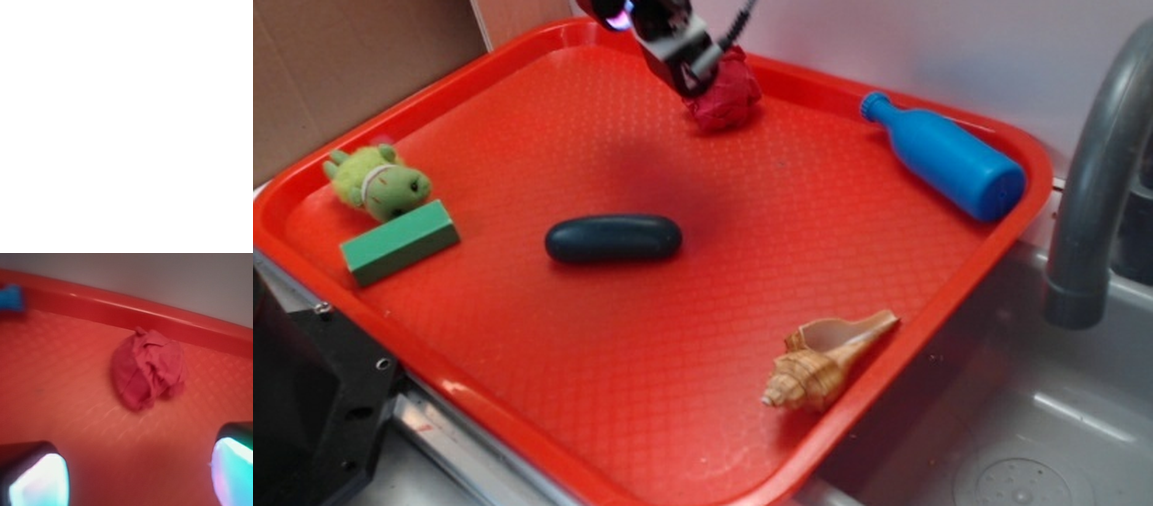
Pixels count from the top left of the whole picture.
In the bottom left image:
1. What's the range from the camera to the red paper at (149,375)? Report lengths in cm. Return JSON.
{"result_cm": 10.3}
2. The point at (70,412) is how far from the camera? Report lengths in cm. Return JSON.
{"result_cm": 13.1}
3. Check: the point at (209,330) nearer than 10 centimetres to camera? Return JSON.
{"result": false}
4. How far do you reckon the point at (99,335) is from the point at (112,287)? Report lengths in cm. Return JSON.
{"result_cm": 3.5}
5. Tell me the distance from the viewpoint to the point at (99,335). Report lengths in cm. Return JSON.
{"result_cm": 14.7}
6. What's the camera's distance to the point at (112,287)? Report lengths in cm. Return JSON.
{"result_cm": 14.4}
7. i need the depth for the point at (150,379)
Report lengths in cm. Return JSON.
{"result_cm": 10.4}
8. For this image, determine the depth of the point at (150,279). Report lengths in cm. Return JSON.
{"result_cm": 13.4}
